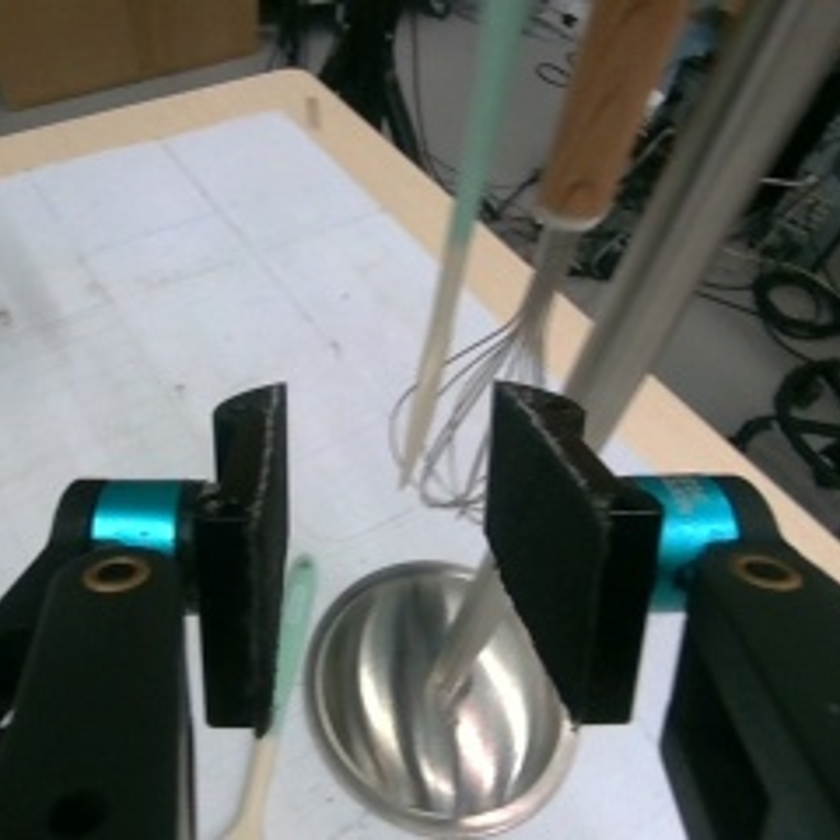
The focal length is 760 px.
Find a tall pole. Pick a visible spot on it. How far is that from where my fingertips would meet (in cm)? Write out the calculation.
Where the fingertips would meet: pixel (372, 462), depth ≈ 11.2 cm
Tall pole: pixel (691, 211), depth ≈ 16.3 cm
Forward = object depth - fingertip depth = 16.3 - 11.2 = 5.1 cm
Right of the fingertips ≈ 7.3 cm
Down from the fingertips ≈ -5.1 cm
Distance = √(forward² + right² + down²) = √(5.1² + 7.3² + (-5.1)²) = 10.3 cm
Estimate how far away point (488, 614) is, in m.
0.323
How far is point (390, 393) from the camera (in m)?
0.543
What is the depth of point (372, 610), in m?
0.433
